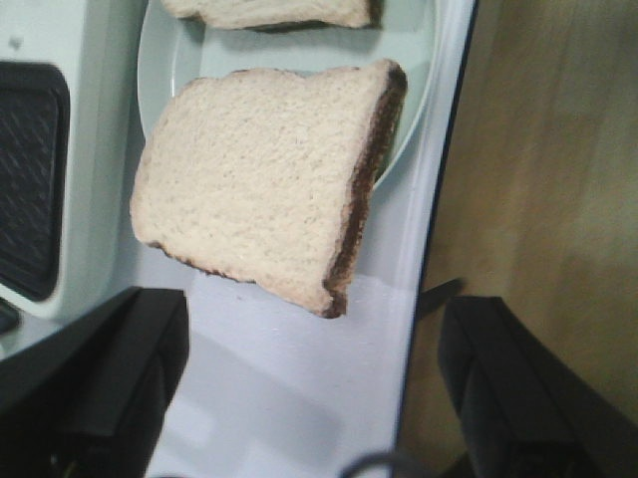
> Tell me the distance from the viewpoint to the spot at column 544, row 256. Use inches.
The spot at column 544, row 256 has a depth from the camera of 35.6 in.
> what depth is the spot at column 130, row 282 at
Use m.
The z-distance from the camera to the spot at column 130, row 282 is 0.340 m.
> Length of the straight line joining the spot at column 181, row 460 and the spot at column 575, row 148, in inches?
From the spot at column 181, row 460 to the spot at column 575, row 148 it is 32.3 in.
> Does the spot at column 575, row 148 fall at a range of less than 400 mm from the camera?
No
